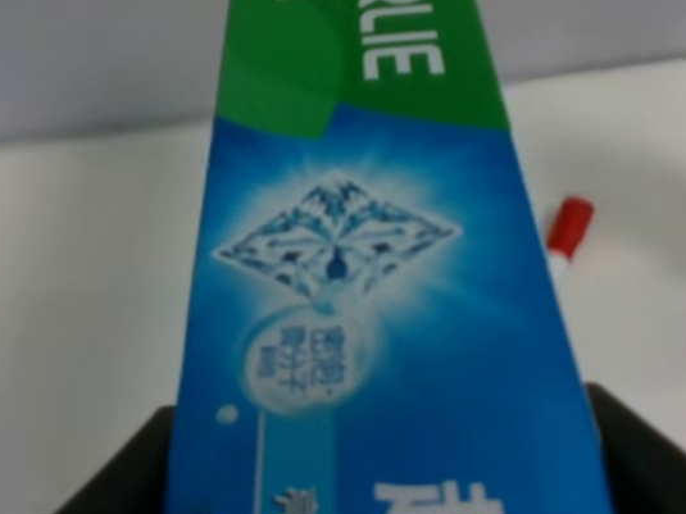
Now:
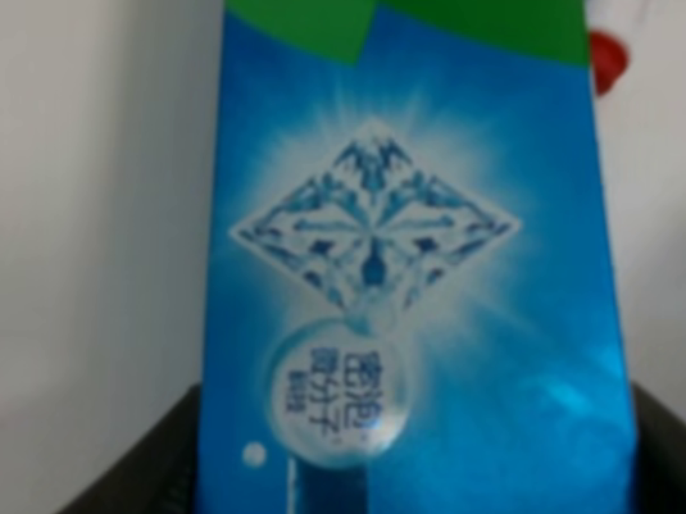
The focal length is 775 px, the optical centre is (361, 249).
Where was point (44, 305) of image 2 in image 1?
out of view
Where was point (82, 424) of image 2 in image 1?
out of view
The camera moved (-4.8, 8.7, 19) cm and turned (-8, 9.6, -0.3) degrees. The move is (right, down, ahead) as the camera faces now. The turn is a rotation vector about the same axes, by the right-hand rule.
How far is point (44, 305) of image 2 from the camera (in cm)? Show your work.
Same point in image 1: out of view, so can't triangulate
Estimated depth ~ 13.1 cm
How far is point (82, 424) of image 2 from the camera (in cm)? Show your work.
Same point in image 1: out of view, so can't triangulate
Estimated depth ~ 12.4 cm
